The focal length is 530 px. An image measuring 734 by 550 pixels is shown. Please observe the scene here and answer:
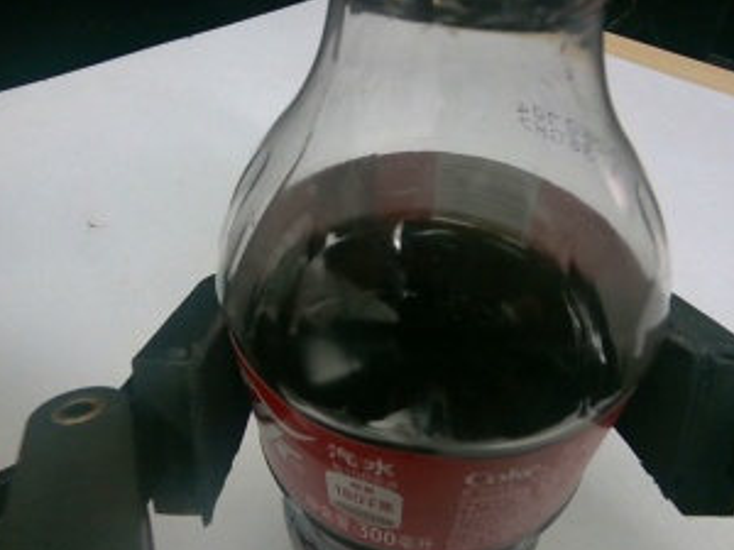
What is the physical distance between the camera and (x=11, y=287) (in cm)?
26.5

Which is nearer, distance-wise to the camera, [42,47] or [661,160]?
[661,160]

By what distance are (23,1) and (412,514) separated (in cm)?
77.9

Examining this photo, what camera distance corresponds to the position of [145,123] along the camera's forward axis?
371 millimetres

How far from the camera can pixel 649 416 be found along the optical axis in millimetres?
80

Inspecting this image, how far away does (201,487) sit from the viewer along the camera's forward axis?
0.070 metres

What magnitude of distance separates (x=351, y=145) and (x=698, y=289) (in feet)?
0.843

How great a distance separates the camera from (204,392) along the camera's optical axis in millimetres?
70

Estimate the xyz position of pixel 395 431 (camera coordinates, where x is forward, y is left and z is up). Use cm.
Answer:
(5.7, -0.3, -1.7)

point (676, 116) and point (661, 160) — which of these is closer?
point (661, 160)

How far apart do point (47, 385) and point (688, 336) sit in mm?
238

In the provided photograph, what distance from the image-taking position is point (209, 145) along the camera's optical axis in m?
0.350

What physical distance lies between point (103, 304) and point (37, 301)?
1.31 inches

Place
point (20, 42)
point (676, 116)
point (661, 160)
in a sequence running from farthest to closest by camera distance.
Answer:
point (20, 42) > point (676, 116) > point (661, 160)

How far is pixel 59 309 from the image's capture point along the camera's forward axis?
254 millimetres

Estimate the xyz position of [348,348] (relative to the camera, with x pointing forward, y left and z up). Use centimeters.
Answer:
(5.8, 0.2, -0.8)

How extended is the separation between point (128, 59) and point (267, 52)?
116 millimetres

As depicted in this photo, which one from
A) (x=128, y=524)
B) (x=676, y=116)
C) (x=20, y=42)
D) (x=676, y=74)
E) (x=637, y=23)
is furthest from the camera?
(x=637, y=23)

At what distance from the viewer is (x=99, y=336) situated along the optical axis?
0.797ft

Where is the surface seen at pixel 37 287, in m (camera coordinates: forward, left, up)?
(0.265, 0.163, -0.006)

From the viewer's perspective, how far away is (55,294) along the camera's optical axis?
0.857 feet

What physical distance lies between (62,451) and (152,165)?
0.310m

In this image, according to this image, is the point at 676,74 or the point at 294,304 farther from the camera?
the point at 676,74
